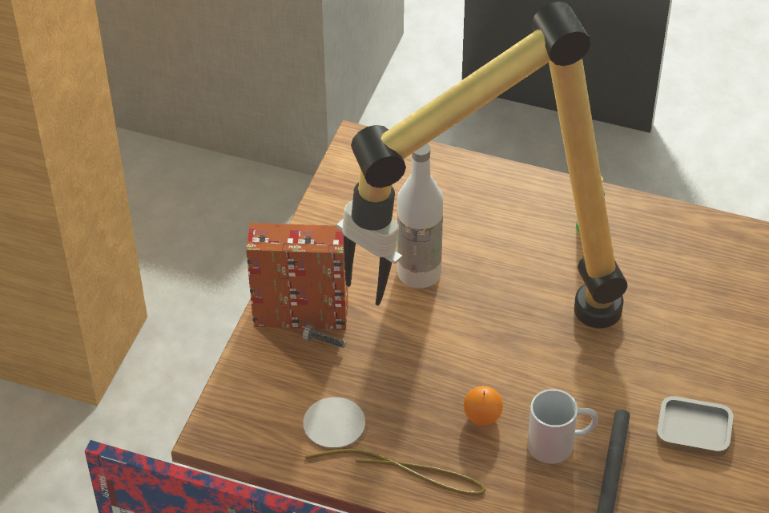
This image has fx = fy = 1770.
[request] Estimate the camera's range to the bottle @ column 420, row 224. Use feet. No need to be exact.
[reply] 10
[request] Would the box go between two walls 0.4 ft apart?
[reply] no
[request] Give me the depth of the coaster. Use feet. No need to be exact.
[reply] 9
